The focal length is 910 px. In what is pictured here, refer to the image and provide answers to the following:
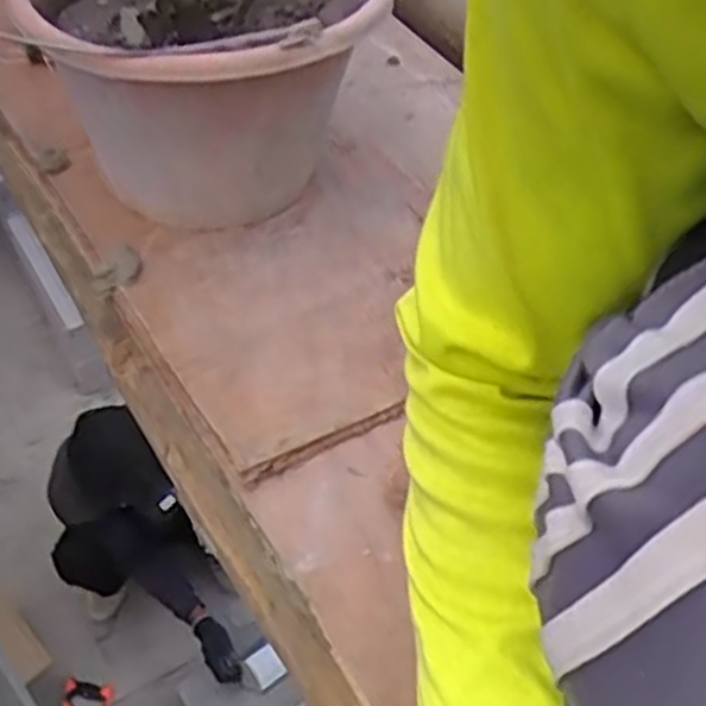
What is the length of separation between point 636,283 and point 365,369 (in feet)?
1.044

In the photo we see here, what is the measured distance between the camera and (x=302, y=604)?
0.481 meters

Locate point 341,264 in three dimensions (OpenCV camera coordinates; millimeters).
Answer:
(-8, -63, 649)

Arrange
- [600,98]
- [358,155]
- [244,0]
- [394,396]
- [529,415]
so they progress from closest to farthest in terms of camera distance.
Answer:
[600,98] → [529,415] → [394,396] → [244,0] → [358,155]

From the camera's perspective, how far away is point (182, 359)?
57.1cm

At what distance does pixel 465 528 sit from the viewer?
0.339 m

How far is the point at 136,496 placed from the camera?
6.135ft

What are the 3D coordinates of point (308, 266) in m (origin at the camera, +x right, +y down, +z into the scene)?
(-0.031, -0.061, 0.637)

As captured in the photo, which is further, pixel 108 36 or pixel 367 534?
pixel 108 36

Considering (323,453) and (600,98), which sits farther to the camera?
(323,453)

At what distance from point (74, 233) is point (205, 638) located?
1.671 metres

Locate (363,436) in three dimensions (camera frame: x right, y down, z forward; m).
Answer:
(0.006, 0.051, 0.556)

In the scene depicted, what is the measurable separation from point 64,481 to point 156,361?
1639 mm

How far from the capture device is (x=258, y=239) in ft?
2.130

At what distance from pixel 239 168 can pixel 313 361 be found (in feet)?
0.456

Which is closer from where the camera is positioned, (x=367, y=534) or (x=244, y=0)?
(x=367, y=534)

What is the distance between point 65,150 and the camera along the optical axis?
0.698 meters

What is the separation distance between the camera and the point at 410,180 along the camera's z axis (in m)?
0.737

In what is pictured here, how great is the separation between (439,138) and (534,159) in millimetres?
528

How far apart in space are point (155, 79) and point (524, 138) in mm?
318

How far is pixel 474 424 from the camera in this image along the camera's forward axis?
0.336 metres

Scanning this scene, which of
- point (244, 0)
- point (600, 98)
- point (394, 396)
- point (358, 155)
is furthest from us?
point (358, 155)

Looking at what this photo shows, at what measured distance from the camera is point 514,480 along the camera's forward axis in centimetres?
33.2
